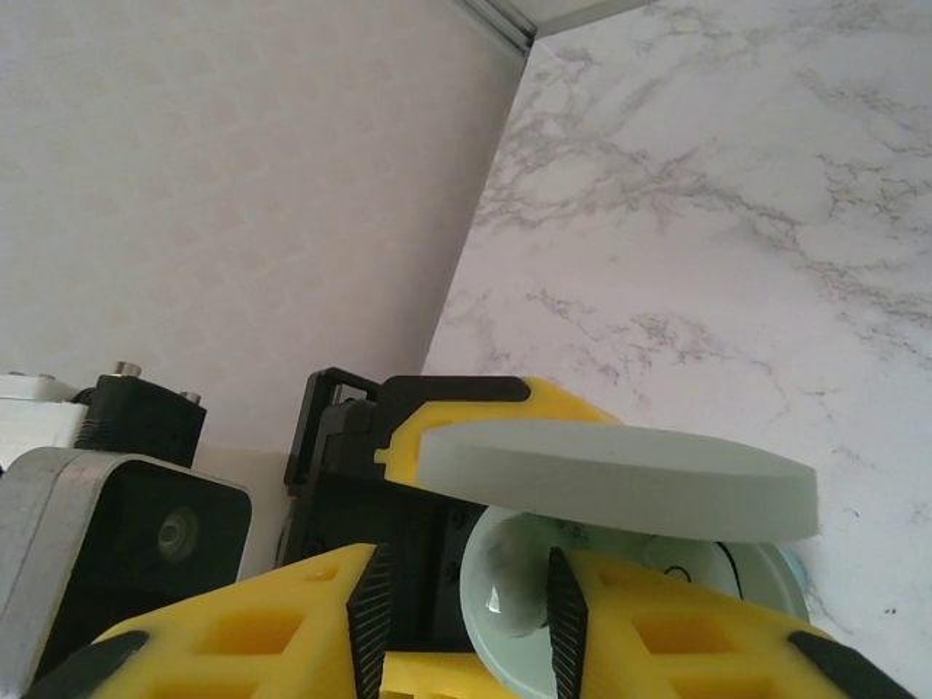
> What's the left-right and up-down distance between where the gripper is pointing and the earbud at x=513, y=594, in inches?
Right 0.3 in, down 0.4 in
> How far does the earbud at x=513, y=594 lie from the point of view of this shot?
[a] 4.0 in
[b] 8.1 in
[a] 4.0 in
